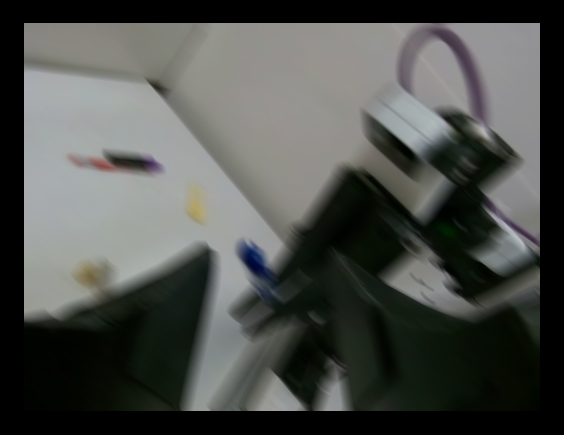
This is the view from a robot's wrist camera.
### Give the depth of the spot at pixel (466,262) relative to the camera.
49.2 cm

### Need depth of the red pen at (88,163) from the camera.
57.2 cm

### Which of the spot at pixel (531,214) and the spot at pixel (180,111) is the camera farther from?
the spot at pixel (180,111)

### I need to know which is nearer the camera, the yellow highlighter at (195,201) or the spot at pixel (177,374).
the spot at pixel (177,374)

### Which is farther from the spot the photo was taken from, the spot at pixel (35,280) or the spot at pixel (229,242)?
the spot at pixel (229,242)

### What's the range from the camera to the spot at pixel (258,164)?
91.5 cm

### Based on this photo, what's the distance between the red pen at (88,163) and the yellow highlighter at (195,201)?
22.0 cm

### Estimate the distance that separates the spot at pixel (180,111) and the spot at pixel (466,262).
85.7 cm

